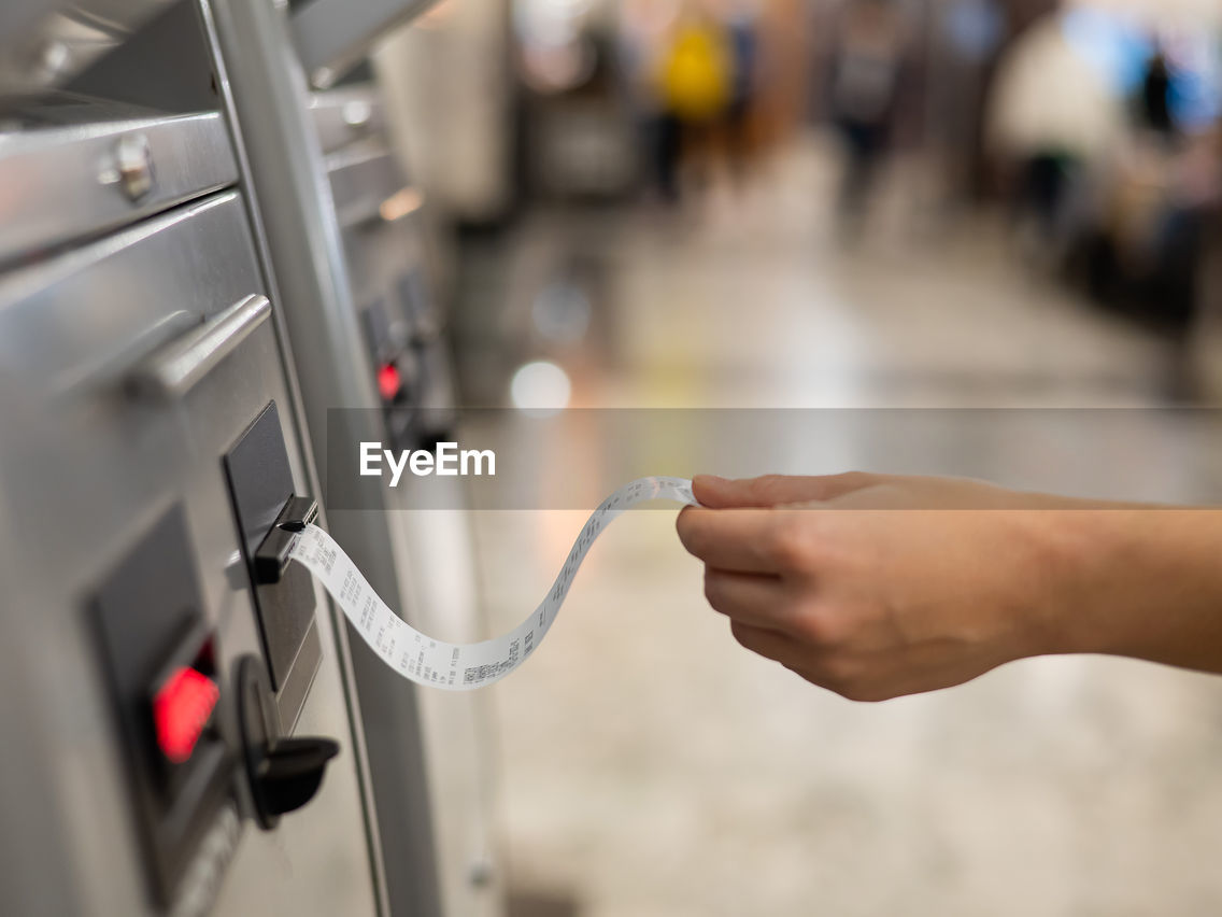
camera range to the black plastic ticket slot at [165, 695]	554 millimetres.
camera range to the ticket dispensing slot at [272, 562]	667 millimetres.
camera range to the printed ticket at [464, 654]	719 millimetres.
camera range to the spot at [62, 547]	507 millimetres.
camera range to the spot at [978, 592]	738 millimetres.
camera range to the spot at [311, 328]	813 millimetres.
